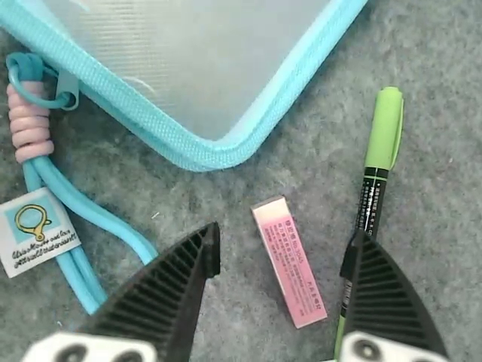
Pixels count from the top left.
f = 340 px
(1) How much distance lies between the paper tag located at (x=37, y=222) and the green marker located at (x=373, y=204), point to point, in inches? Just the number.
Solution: 6.2
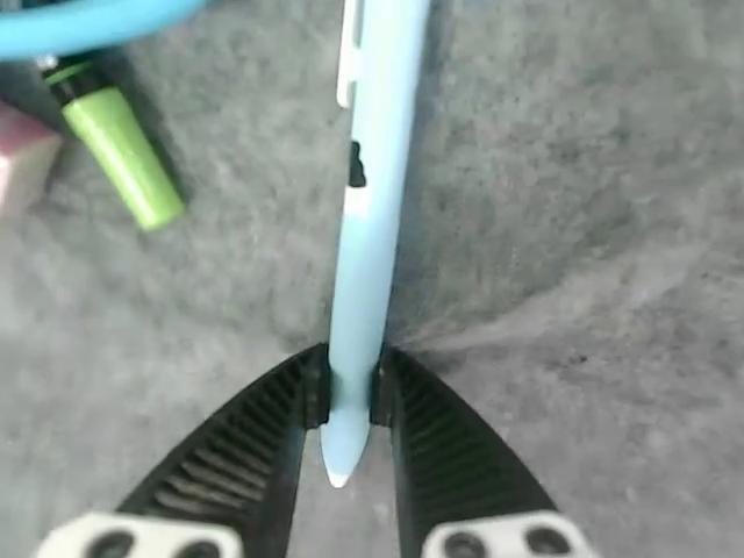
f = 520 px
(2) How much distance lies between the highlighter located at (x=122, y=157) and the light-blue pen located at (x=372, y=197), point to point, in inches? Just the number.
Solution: 1.9
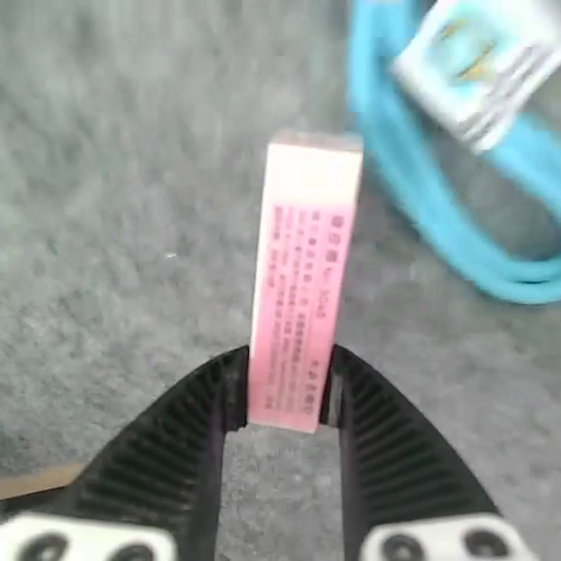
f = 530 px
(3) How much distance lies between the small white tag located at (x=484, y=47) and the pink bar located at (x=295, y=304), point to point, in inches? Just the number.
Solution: 2.7
